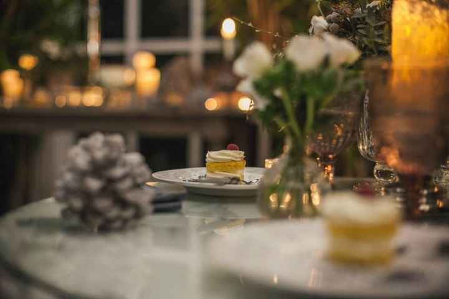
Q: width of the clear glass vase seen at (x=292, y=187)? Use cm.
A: Just about 8.4 centimetres.
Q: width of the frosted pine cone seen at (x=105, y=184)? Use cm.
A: Just about 10.7 centimetres.
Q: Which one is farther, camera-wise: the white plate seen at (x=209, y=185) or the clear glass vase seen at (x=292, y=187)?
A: The white plate is deeper.
